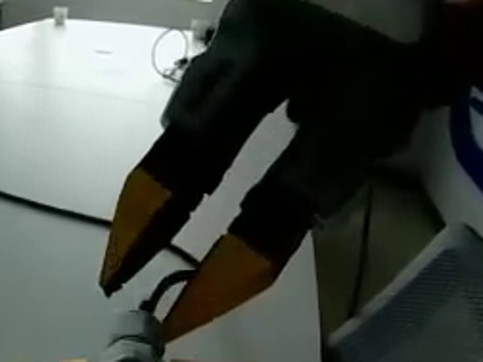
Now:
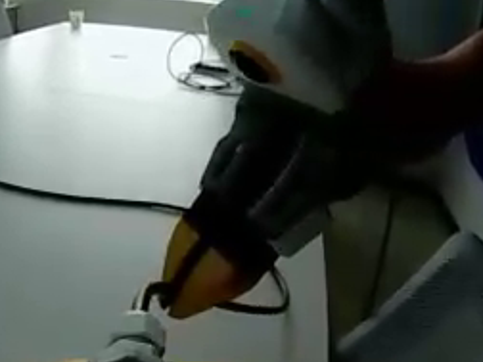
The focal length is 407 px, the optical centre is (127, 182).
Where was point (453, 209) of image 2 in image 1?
[438, 203]
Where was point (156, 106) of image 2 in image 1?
[140, 101]
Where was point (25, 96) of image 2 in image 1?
[8, 92]
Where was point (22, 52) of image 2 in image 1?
[5, 48]
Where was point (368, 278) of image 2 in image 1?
[354, 274]
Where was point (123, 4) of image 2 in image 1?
[107, 1]
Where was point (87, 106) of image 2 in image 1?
[71, 102]
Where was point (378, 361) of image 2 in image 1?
[370, 357]
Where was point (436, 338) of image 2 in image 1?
[428, 333]
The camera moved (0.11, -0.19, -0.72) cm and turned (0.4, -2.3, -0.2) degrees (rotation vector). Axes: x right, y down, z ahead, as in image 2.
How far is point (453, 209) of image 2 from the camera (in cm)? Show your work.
Same point in image 1: (438, 203)
Lens distortion: too large to triangulate
Depth ≈ 178.2 cm
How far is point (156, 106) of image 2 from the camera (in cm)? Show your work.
Same point in image 1: (140, 101)
Lens distortion: small
Corrected for the turn = (140, 101) rotated by (-0.4, 2.3, 0.2) degrees = (157, 104)
Disparity in y = 104 − 106 = -2 px, too small to triangulate
Depth ≈ 86.0 cm
